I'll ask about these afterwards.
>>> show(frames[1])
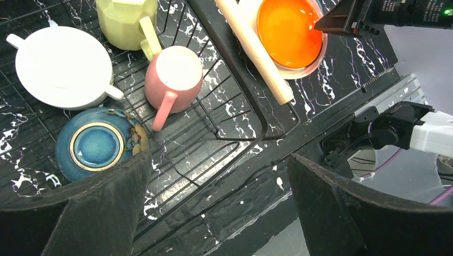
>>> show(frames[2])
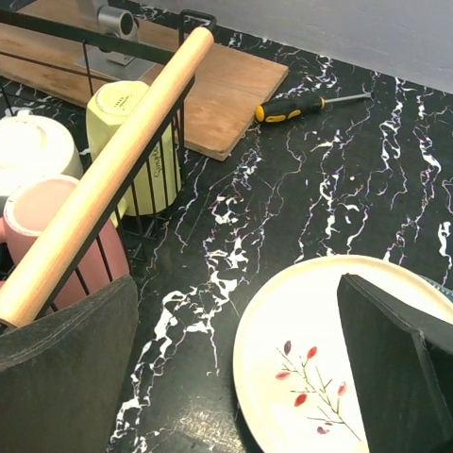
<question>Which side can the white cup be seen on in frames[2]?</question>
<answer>left</answer>
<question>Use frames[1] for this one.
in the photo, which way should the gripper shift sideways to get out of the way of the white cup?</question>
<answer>right</answer>
